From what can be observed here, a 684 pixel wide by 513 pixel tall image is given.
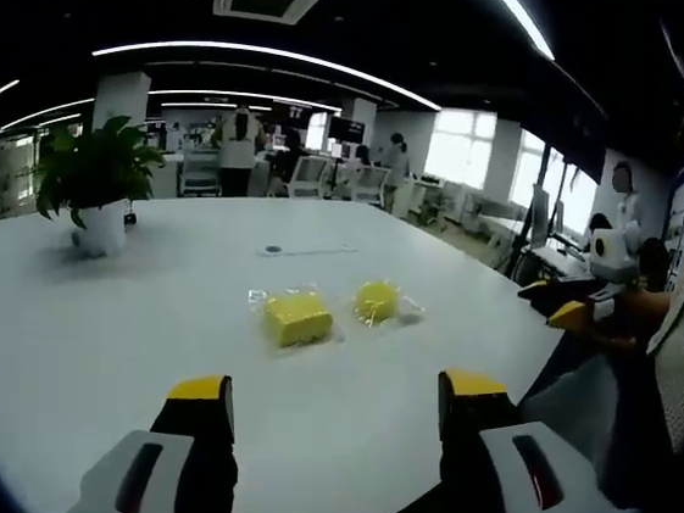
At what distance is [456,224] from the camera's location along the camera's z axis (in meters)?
4.968

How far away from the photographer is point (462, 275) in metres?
0.724

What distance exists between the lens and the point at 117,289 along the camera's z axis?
13.94 inches

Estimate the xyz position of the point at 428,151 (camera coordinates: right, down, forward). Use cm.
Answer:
(210.5, -253.5, 565.1)

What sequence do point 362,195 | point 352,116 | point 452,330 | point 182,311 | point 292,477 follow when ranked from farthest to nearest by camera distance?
point 352,116, point 362,195, point 452,330, point 182,311, point 292,477

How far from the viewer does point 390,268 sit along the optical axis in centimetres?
68.1

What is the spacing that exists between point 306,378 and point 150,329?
0.251 metres

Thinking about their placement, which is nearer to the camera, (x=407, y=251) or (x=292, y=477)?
(x=292, y=477)

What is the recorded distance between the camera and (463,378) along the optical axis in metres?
0.089

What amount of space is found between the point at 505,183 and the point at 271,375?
538.4cm

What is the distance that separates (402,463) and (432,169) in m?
6.217

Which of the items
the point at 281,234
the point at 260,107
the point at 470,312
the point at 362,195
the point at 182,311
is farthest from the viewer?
the point at 260,107

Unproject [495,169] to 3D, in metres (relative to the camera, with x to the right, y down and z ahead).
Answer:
(3.128, -1.755, 4.367)

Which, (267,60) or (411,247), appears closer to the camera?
(411,247)

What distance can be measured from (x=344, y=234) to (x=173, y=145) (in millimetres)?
5375

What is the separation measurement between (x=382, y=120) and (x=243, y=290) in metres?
7.550

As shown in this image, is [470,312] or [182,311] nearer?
[182,311]

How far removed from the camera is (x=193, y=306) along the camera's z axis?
1.257ft

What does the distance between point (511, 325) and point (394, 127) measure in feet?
23.030

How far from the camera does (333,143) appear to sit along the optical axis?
3826 mm

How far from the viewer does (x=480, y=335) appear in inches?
17.78

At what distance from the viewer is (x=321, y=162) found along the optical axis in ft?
9.492

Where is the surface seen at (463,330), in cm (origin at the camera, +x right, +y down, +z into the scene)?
(24.5, 14.8, 46.2)
